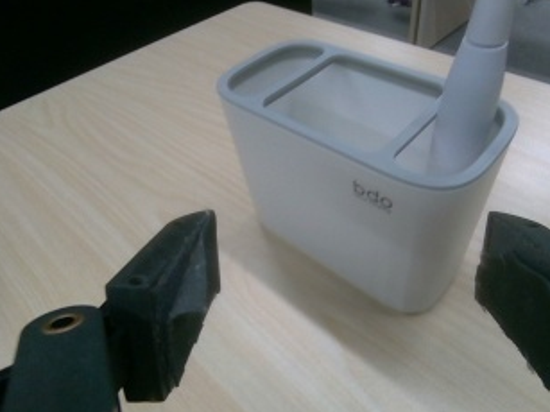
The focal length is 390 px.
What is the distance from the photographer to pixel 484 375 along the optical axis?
0.200 metres

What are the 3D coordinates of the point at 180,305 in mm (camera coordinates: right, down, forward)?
(-18, 19, 77)

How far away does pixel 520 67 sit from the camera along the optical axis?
5.276ft

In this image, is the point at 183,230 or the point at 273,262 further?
the point at 273,262

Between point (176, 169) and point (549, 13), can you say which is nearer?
point (176, 169)

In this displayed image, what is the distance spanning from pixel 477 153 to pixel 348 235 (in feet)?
0.246

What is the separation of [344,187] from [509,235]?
0.321 feet

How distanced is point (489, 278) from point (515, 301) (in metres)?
0.010

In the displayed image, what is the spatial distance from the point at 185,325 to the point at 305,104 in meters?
0.184

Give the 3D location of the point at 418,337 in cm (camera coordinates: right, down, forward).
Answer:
(8.4, 7.7, 21.9)

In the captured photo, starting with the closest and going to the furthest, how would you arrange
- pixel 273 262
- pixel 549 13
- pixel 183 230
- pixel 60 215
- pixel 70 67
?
pixel 183 230 < pixel 273 262 < pixel 60 215 < pixel 70 67 < pixel 549 13

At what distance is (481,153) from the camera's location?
16.5cm

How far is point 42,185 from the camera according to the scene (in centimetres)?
35.6

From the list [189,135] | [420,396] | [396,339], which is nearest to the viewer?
[420,396]

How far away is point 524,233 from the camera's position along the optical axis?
0.258 ft

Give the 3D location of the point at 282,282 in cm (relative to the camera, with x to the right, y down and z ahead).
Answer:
(0.5, 5.0, 25.7)

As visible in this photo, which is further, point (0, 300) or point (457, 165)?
point (0, 300)

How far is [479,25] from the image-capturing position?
0.134 meters

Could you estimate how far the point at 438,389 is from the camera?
19.9 cm

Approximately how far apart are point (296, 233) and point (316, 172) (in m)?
0.073

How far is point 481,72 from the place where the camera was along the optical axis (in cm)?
14.2

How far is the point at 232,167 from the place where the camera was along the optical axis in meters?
0.340

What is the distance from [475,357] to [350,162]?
0.453 ft
